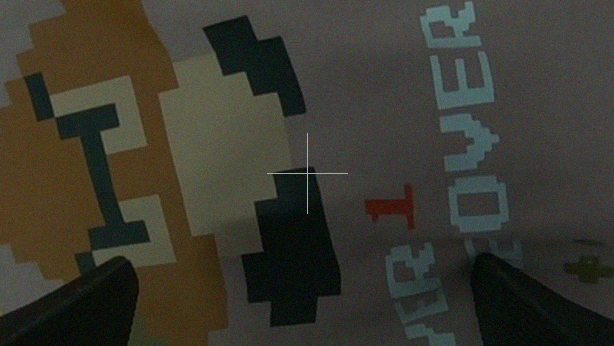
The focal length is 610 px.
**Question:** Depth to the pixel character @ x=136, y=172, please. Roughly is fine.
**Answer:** approximately 0.17 meters

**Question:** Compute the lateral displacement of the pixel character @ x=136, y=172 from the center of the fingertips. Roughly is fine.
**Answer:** 0.05 meters to the left

